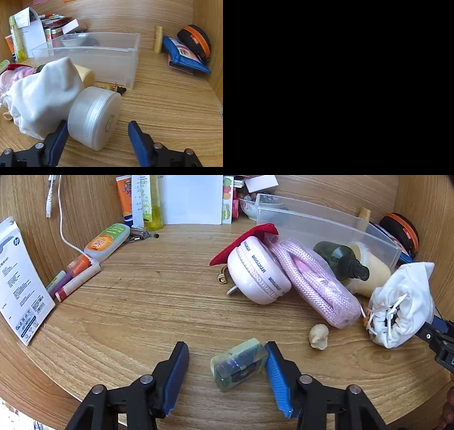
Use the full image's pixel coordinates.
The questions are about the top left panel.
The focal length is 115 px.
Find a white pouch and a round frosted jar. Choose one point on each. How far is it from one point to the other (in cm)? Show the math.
White pouch: pixel (44, 97), depth ≈ 9.3 cm
Round frosted jar: pixel (95, 118), depth ≈ 8.8 cm
Gap in the image plane ≈ 4.8 cm
Depth gap = 9.3 − 8.8 = 0.5 cm
Straight-line distance = √(gap in the image plane² + depth gap²) = √(4.8² + 0.5²) = 4.8 cm
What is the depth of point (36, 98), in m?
0.093
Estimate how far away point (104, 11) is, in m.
0.356
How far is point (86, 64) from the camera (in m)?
0.213
